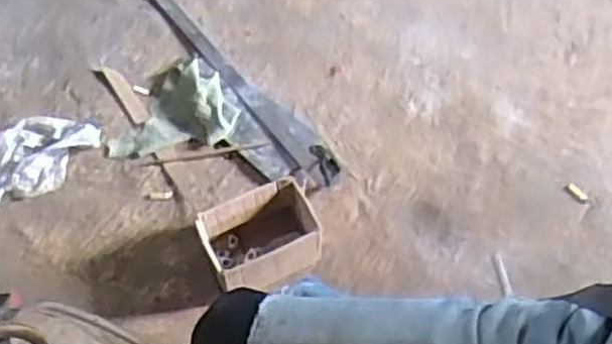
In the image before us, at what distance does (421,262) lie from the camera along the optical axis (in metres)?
1.124

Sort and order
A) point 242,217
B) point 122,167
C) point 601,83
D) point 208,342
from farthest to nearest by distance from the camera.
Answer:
1. point 601,83
2. point 122,167
3. point 242,217
4. point 208,342

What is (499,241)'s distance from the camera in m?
1.148

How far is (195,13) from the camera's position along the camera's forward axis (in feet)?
4.571

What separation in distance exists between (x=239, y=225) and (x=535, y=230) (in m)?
0.463

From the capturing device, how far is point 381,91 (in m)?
1.310

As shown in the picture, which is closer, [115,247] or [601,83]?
[115,247]

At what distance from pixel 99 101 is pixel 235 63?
0.246m

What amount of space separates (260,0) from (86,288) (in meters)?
0.654

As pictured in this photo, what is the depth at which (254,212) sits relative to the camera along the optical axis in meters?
1.082

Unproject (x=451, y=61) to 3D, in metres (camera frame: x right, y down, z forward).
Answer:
(0.262, -0.199, 1.357)

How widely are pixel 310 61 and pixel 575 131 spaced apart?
1.570 ft

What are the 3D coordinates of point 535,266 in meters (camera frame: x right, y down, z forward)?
(0.354, 0.146, 1.139)

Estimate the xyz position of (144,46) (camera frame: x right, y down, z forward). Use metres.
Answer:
(-0.290, -0.224, 1.348)

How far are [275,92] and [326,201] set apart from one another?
23.3 centimetres

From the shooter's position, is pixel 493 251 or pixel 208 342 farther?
pixel 493 251

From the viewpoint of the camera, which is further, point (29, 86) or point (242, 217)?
point (29, 86)

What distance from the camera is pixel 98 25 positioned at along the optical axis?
137.8 cm

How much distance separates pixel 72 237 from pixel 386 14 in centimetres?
71.6

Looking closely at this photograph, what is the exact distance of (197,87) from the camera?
1.250m

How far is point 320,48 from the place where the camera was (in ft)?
4.462

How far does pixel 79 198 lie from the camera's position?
1.174 meters

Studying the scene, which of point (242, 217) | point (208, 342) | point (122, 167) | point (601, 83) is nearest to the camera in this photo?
point (208, 342)
